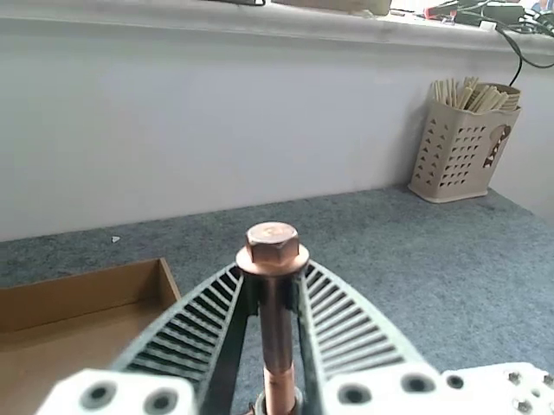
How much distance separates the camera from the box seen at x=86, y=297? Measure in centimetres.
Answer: Around 36.2 cm.
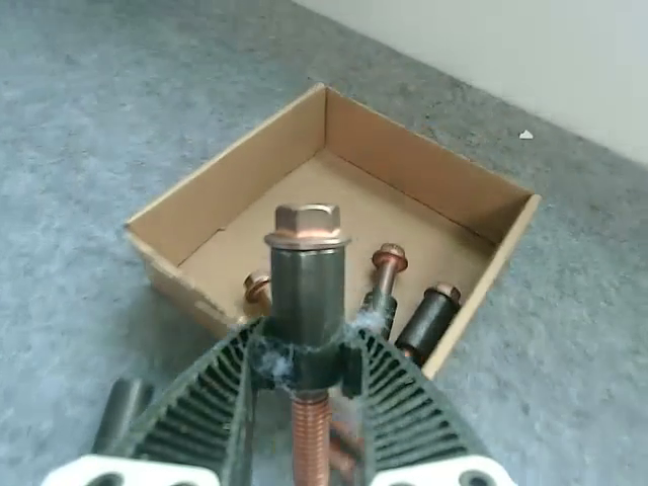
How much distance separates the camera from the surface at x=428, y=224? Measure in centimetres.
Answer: Around 29.1 cm.
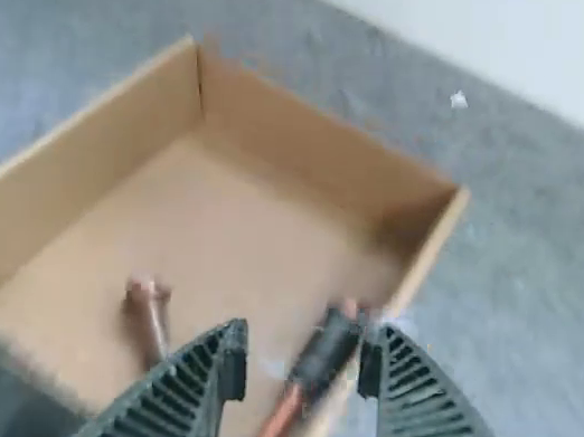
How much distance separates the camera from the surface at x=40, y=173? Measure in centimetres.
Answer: Around 20.2 cm.
